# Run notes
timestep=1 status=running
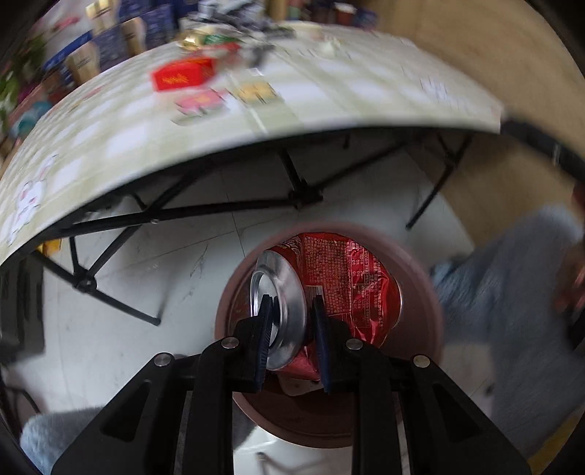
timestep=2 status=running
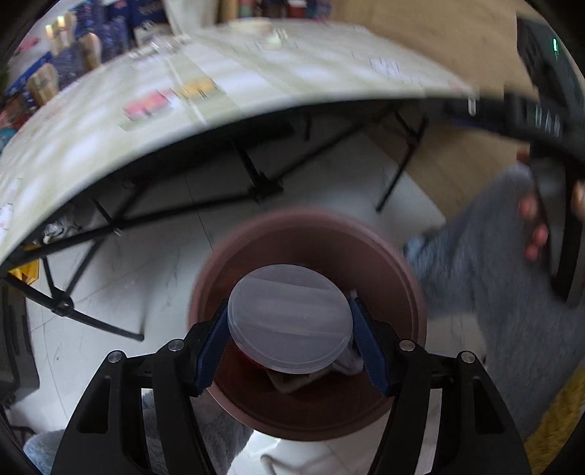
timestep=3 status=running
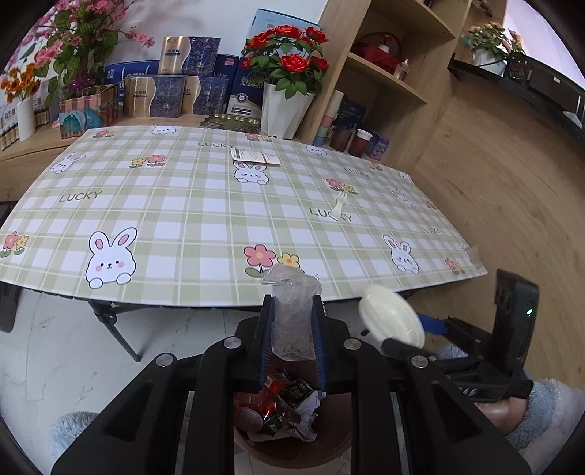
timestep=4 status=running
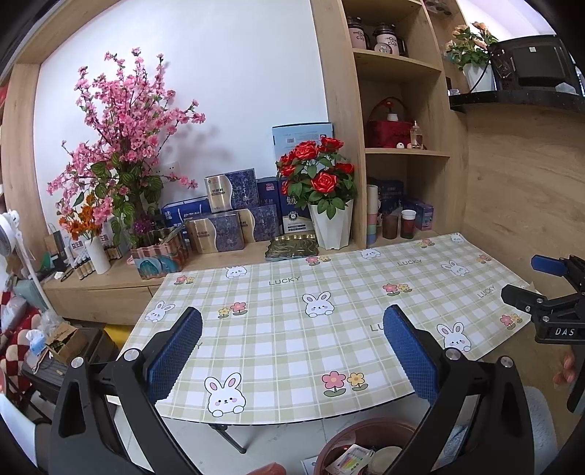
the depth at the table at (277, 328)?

48.5 cm.

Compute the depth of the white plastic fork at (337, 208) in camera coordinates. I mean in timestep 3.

44.3 cm.

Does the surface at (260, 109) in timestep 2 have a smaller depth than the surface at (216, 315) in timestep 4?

Yes.

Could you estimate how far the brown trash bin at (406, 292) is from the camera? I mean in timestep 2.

24.7 cm.

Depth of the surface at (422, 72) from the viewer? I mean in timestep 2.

24.1 cm.

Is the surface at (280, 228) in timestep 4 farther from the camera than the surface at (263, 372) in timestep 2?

Yes.

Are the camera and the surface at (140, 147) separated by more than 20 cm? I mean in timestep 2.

No.

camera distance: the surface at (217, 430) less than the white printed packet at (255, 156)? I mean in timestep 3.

Yes.

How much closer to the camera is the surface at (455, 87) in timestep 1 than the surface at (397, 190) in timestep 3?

45.2 cm.

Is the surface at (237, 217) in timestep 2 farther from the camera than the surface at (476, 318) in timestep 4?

Yes.

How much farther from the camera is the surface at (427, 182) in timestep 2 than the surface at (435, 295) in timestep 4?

24.5 cm.

